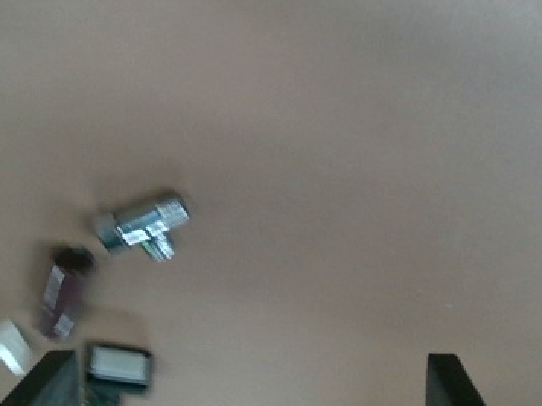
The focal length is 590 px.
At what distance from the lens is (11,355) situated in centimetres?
42.3

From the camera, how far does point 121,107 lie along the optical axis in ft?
1.196

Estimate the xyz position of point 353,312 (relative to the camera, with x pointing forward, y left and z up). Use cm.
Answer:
(48.7, -6.8, -8.9)

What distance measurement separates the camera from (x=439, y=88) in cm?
39.5

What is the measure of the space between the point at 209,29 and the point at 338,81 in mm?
90

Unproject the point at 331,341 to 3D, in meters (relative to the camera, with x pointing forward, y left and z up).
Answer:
(0.498, -0.050, -0.115)

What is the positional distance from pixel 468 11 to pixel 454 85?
51 millimetres

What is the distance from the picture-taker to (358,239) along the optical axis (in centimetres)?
44.9

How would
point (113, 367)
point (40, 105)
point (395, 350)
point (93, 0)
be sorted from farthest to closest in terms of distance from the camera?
1. point (395, 350)
2. point (113, 367)
3. point (40, 105)
4. point (93, 0)

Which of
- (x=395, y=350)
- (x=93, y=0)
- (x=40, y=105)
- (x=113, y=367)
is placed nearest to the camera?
(x=93, y=0)

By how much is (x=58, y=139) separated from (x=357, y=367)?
1.033 ft

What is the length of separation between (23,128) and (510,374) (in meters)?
0.480

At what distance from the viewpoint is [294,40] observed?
1.184ft

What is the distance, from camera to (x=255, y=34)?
35.5 cm

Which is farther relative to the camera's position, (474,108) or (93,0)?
(474,108)

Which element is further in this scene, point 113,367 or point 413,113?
point 113,367

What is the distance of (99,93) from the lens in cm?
35.8

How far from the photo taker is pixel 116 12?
33.5 cm

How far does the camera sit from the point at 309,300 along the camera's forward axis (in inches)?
18.56

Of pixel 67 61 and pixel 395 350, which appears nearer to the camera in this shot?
pixel 67 61

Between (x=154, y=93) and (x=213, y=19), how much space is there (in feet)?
0.194

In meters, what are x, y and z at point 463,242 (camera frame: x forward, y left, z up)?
(0.469, -0.154, -0.031)

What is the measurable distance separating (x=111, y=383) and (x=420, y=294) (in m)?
0.251
